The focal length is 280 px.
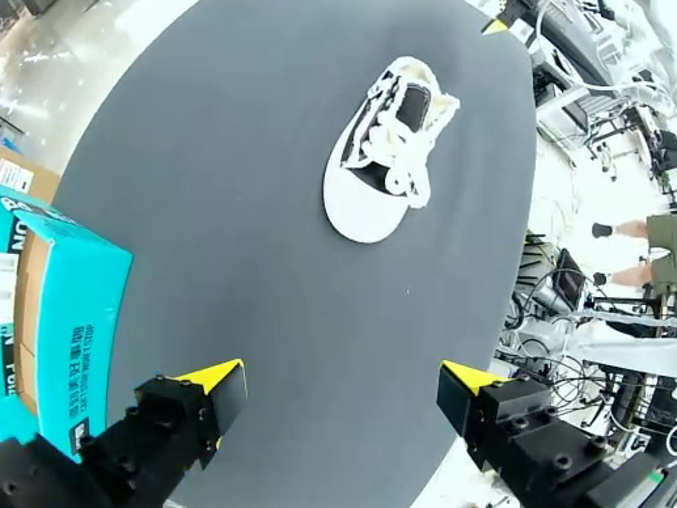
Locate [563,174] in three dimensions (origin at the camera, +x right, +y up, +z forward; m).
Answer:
(1.587, 0.592, 1.424)

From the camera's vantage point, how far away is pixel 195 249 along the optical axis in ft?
0.924

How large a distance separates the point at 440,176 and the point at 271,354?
0.304 m

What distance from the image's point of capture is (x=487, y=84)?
0.381 meters

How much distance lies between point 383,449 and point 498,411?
321 mm

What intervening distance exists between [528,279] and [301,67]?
1.164 metres

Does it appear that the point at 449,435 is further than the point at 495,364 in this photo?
No

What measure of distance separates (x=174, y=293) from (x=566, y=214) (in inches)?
82.26

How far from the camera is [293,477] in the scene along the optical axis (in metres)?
0.274

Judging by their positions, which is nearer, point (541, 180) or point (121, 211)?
point (121, 211)

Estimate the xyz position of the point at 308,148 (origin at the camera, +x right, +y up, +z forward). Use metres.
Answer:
(-0.036, 0.126, 0.312)

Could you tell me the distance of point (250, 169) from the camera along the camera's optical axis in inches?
11.76

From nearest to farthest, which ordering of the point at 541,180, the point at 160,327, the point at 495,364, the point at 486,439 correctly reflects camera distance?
the point at 486,439 < the point at 160,327 < the point at 495,364 < the point at 541,180

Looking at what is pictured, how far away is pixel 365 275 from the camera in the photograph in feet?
1.023

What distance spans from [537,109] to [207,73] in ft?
5.666

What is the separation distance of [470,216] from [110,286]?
45.6 cm

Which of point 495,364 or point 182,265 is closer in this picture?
point 182,265

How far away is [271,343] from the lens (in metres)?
0.288

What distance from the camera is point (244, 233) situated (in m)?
0.292

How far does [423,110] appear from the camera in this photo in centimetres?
24.3

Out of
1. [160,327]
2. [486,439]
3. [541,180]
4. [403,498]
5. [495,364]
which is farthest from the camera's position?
[541,180]

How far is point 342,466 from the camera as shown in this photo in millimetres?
286

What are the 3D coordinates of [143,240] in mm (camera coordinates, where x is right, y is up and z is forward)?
(-232, 20, 270)
